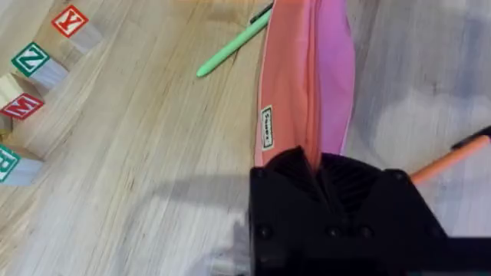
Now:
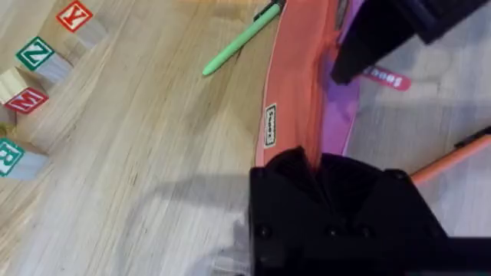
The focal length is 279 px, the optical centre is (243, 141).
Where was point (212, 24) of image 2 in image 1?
[208, 27]
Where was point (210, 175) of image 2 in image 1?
[208, 179]
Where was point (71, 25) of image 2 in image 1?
[67, 30]
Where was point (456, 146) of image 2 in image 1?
[452, 147]
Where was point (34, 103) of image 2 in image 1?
[30, 109]
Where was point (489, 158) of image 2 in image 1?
[486, 158]
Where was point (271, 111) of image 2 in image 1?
[267, 113]
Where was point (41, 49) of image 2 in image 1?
[36, 55]
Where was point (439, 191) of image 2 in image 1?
[437, 190]
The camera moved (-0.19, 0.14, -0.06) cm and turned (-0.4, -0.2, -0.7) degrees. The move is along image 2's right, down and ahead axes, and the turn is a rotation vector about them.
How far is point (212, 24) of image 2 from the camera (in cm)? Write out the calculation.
Same point in image 1: (208, 27)
Lens distortion: small
Corrected for the turn = (208, 27) rotated by (0.4, 0.2, 0.7) degrees = (210, 24)
Shift in x = 210 − 212 = -2 px, too small to triangulate
Estimated depth ≈ 31.7 cm
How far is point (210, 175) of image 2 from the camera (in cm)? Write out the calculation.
Same point in image 1: (208, 179)
Lens distortion: small
Corrected for the turn = (208, 179) rotated by (0.4, 0.2, 0.7) degrees = (209, 177)
Shift in y = 177 − 175 = 2 px, too small to triangulate
Estimated depth ≈ 27.5 cm
